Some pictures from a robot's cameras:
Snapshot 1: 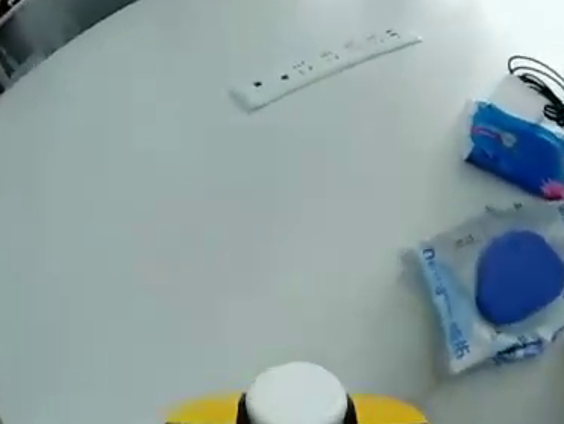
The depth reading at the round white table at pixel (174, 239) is 12.3 inches.
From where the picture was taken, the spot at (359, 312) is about 9.8 inches away.
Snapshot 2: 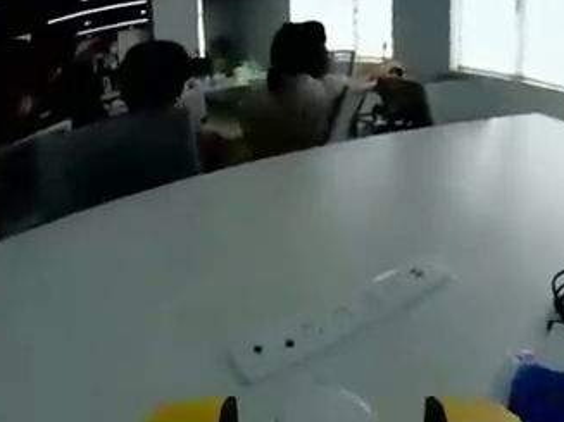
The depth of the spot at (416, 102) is 58.5 inches.
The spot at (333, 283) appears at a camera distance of 17.3 inches.
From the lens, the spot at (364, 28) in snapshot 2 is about 120.6 inches away.
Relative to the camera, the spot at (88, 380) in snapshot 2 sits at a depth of 13.6 inches.
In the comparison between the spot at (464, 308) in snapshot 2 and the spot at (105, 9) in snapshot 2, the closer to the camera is the spot at (464, 308) in snapshot 2.
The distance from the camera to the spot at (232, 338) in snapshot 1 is 10.2 inches.
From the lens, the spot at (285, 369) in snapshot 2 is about 13.2 inches away.
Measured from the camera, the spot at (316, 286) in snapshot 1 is 10.5 inches away.
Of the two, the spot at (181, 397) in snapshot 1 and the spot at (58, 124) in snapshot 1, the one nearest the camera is the spot at (181, 397) in snapshot 1.
